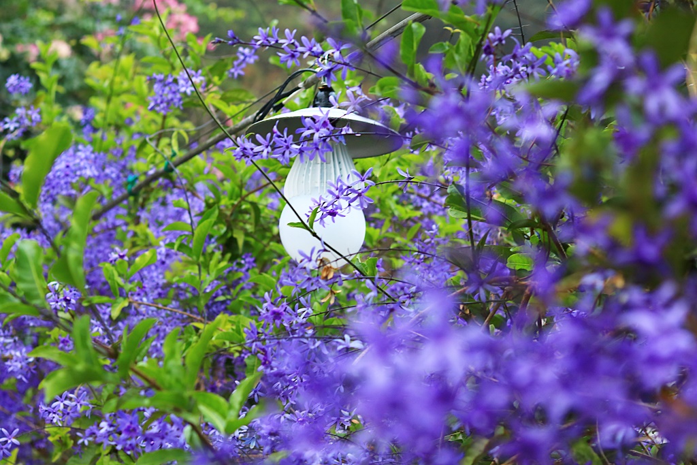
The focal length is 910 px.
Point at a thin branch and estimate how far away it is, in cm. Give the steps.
Position in the image: (251, 119)
Edges: (92, 216), (429, 16)
Size in the image = √((429 - 92)² + (216 - 16)²) = 392 px
Physical size ≈ 56.2 cm
Distance from the camera = focal length · physical size / size in the image = 910 · 56.2 / 392 = 130.5 cm
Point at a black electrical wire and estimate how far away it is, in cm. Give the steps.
Position in the image: (281, 94)
Edges: (254, 120), (310, 67)
Size in the image = √((310 - 254)² + (120 - 67)²) = 77 px
Physical size ≈ 10.0 cm
Distance from the camera = focal length · physical size / size in the image = 910 · 10.0 / 77 = 118.2 cm
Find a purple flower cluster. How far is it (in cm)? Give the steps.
Position in the image: (288, 52)
Edges: (213, 41), (350, 62)
Size in the image = √((350 - 213)² + (62 - 41)²) = 139 px
Physical size ≈ 14.5 cm
Distance from the camera = focal length · physical size / size in the image = 910 · 14.5 / 139 = 94.9 cm
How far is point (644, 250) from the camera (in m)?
0.596
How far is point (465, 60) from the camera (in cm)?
76.0
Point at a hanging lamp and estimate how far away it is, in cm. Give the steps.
Position in the image: (323, 174)
Edges: (320, 257), (331, 89)
Size in the image = √((331 - 320)² + (257 - 89)²) = 168 px
Physical size ≈ 19.7 cm
Distance from the camera = focal length · physical size / size in the image = 910 · 19.7 / 168 = 106.7 cm
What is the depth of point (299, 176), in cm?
108.0
